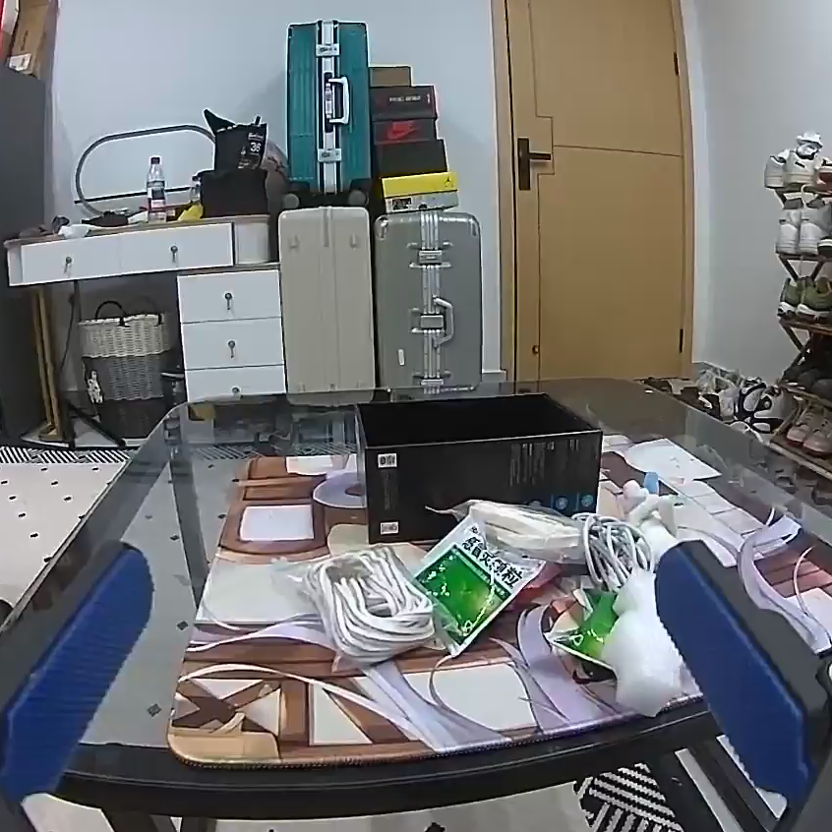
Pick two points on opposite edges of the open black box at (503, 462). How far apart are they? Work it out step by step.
Actual size ≈ 17.5 cm
Endpoints: (363, 474), (601, 454)
Apparent size = √((601 − 363)² + (474 − 454)²) = 239 px
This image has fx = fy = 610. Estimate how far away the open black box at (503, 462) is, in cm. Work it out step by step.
Depth = focal length × actual size / apparent size = 610 × 17.5 / 239 = 44.7 cm
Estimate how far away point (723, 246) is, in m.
2.41
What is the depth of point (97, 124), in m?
2.13
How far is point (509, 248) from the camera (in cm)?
244.5
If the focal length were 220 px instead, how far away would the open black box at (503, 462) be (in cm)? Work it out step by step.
Depth = focal length × actual size / apparent size = 220 × 17.5 / 239 = 16.1 cm
